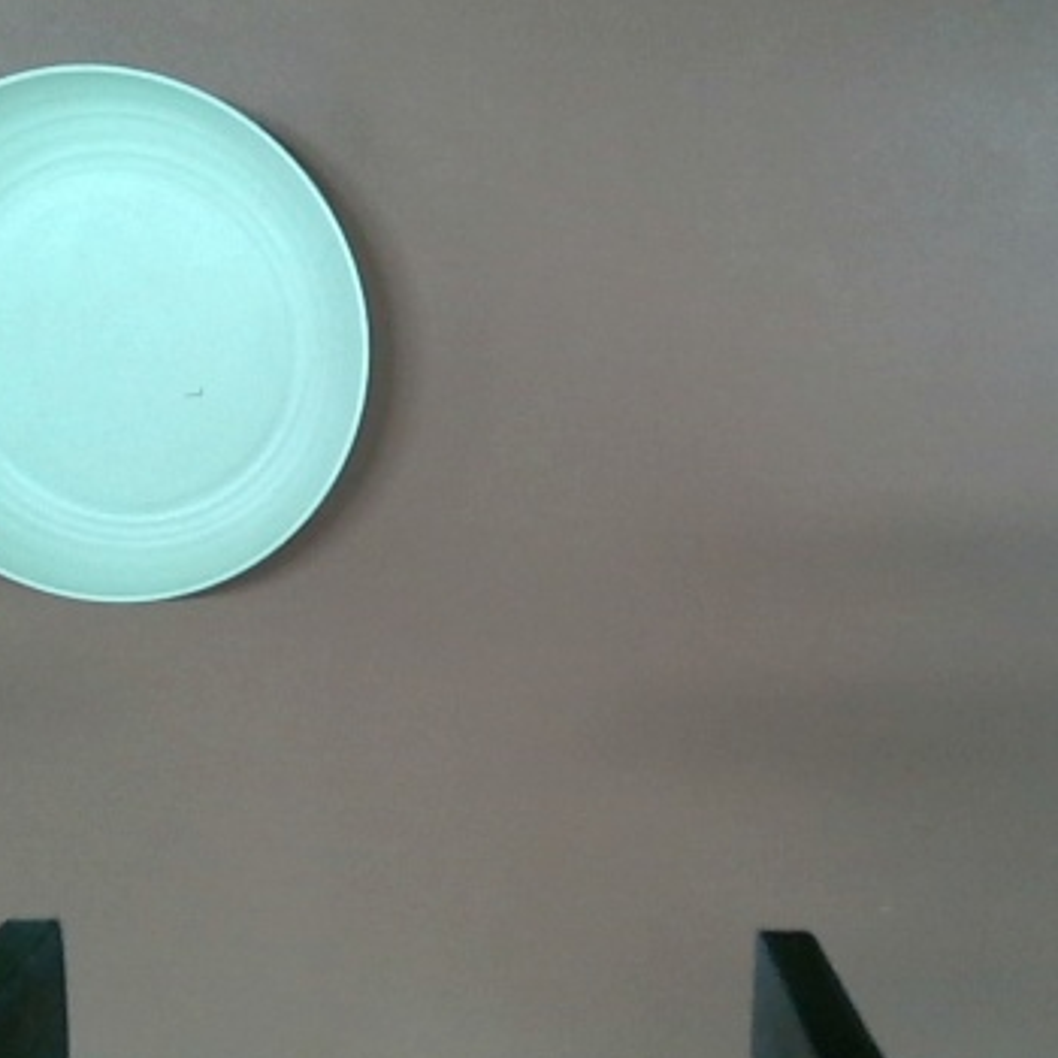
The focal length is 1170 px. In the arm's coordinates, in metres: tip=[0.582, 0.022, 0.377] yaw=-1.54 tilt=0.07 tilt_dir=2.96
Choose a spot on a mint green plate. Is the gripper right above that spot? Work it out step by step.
Mint green plate: pixel (104, 331)
Spot straight below the gripper: (477, 506)
Gap right in the picture ≈ -0.164 m
Gap up in the picture ≈ 0.080 m
Picture right, in the arm's axes = (cos(yaw), sin(yaw)) = (cos(-1.54), sin(-1.54)) = (0.031, -1.000)
Picture up, in the arm's axes = (-sin(yaw), cos(yaw)) = (1.000, 0.031)
Move = gap right · picture right + gap up · picture up = -0.164 · (0.031, -1.000) + 0.080 · (1.000, 0.031) = (0.075, 0.166) m
Goal = tip + move = (0.582, 0.022) + (0.075, 0.166) = (0.657, 0.188) m
Distance to move = √(0.075² + 0.166²) = 0.182 m
Lined up (within 0.02 m)? 0.182 ≥ 0.02, so no
